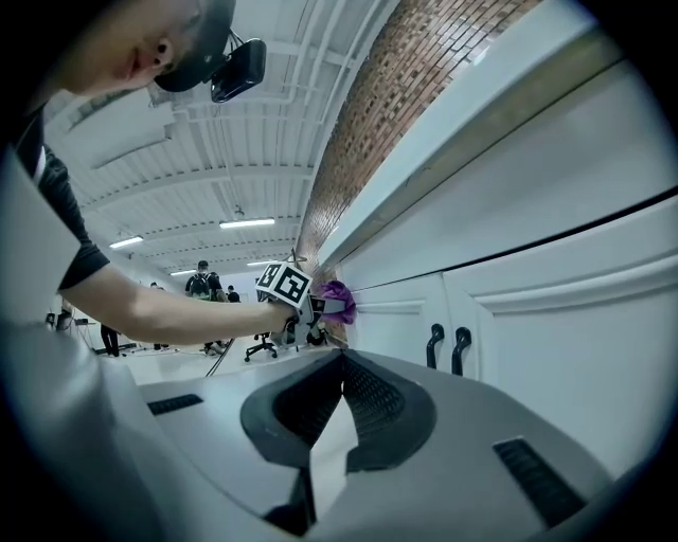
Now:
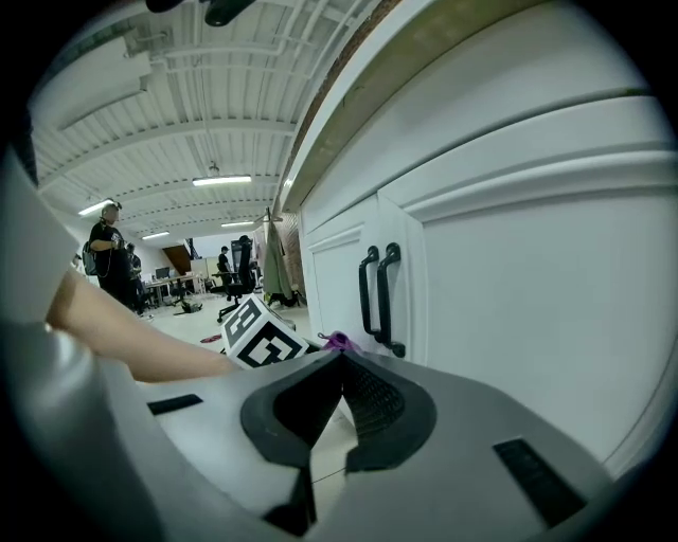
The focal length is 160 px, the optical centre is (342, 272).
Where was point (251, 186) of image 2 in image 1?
[275, 228]
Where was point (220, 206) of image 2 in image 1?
[246, 247]
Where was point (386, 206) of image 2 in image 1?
[453, 290]
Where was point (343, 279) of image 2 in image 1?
[400, 346]
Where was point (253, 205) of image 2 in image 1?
[277, 245]
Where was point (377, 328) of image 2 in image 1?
hidden
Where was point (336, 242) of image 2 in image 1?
[390, 309]
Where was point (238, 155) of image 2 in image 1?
[261, 199]
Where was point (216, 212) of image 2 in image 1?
[242, 252]
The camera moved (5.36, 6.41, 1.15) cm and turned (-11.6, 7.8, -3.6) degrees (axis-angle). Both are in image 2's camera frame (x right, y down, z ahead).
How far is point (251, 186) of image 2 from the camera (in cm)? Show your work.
In image 1: (275, 228)
Lens distortion: too large to triangulate
Estimated depth: about 350.6 cm
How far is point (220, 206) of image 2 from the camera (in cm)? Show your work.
In image 1: (246, 247)
Lens distortion: too large to triangulate
Estimated depth: about 383.0 cm
